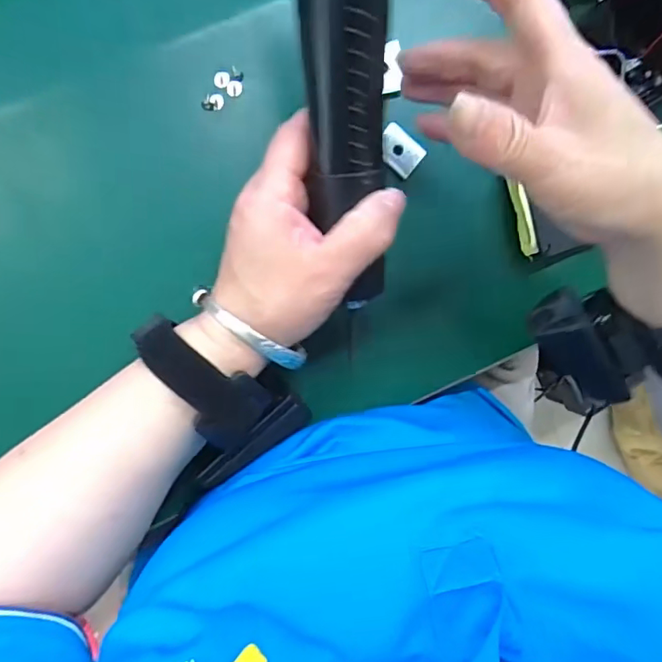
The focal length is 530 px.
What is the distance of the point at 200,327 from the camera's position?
0.250 meters

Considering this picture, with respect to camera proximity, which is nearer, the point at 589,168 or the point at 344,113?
the point at 589,168

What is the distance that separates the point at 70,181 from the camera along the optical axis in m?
0.306

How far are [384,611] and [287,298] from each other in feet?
0.425

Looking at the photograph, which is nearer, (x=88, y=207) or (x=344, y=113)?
(x=344, y=113)

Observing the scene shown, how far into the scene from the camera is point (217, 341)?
24.6 centimetres

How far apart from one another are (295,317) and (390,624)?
127mm

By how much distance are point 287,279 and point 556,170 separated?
0.114 meters

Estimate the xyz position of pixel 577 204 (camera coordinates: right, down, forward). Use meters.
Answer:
(0.094, -0.048, 0.204)

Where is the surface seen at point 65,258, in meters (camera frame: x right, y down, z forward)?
(-0.154, -0.042, 0.310)

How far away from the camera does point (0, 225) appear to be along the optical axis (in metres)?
0.296

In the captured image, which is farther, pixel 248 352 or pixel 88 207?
pixel 88 207

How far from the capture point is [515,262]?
0.337m

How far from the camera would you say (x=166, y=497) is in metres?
0.292

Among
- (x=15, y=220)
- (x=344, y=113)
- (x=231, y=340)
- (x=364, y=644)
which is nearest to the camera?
(x=364, y=644)

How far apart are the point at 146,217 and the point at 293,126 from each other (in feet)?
0.423

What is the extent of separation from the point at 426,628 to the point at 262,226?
6.61 inches

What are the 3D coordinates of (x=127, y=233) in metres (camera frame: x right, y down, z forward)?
(-0.123, -0.059, 0.324)

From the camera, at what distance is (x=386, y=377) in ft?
1.121

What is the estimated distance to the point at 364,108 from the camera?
22.6cm

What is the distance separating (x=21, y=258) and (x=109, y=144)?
8.2cm

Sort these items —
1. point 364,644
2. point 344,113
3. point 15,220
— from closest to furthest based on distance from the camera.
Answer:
point 364,644, point 344,113, point 15,220

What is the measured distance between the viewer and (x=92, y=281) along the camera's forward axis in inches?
12.55
